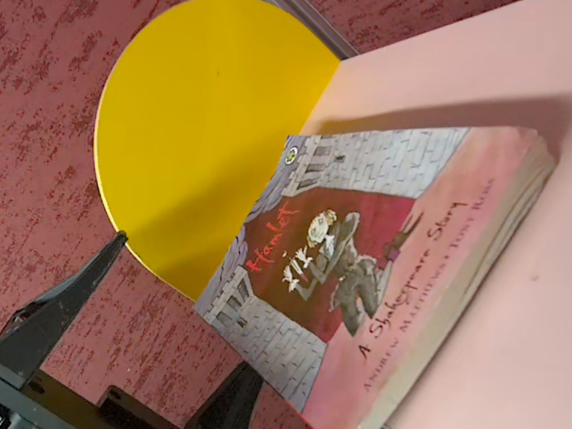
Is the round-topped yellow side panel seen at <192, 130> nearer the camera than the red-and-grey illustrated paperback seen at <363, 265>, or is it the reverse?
red-and-grey illustrated paperback
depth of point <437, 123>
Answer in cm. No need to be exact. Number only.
29
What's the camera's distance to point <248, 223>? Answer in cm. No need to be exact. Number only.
38
